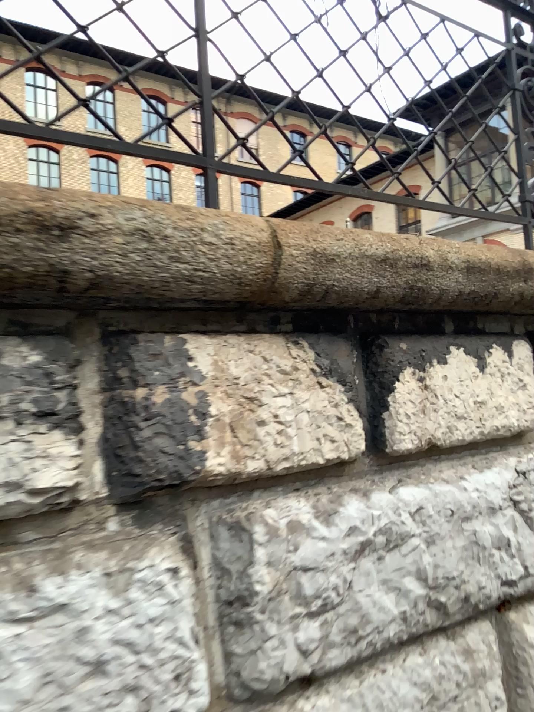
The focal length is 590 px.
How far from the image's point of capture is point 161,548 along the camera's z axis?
3.84ft

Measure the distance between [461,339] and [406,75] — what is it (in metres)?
0.87

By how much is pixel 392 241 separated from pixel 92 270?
0.74 metres

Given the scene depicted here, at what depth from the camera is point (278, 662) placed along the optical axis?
125 cm

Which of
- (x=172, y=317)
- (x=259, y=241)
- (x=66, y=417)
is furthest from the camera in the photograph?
(x=172, y=317)

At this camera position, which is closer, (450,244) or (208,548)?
(208,548)

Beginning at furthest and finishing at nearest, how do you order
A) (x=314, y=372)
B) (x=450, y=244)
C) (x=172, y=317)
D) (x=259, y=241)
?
1. (x=450, y=244)
2. (x=314, y=372)
3. (x=172, y=317)
4. (x=259, y=241)

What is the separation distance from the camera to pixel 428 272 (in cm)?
153

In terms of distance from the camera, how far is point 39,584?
3.33 ft

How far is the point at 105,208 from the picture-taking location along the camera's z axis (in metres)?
1.04

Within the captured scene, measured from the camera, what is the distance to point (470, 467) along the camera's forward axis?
5.80 feet

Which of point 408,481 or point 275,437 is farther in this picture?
point 408,481

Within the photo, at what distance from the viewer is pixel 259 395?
133 cm

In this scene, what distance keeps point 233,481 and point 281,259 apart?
0.51m

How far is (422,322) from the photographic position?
180 centimetres

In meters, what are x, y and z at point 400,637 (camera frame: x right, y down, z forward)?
(0.33, 0.71, 1.46)

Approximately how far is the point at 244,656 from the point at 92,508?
1.49 feet

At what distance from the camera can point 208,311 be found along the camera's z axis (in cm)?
136

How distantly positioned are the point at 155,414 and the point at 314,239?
1.67ft

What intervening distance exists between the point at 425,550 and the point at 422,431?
32cm

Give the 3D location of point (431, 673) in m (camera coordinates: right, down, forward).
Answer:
(0.42, 0.82, 1.49)

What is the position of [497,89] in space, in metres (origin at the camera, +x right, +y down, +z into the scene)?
(0.84, -0.94, 2.14)

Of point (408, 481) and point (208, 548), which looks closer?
point (208, 548)
